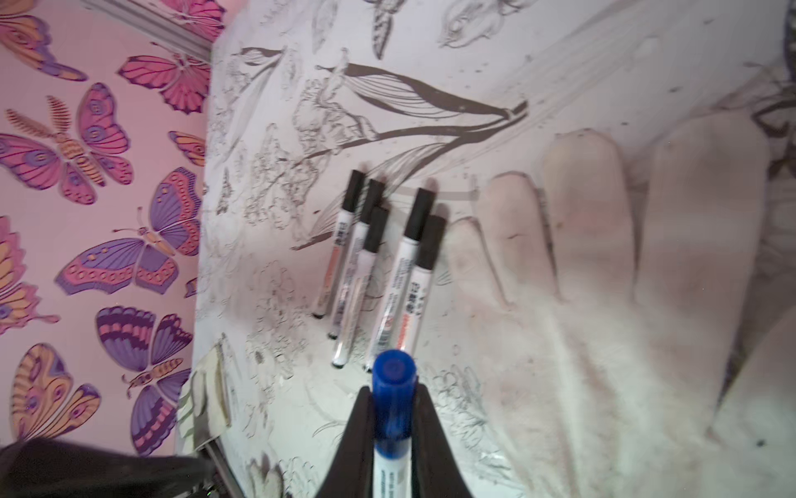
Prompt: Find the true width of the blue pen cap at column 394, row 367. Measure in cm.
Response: 1.1

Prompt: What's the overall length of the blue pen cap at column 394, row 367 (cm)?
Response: 3.3

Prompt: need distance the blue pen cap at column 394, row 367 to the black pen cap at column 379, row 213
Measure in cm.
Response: 15.0

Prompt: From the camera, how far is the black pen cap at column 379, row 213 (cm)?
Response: 22.0

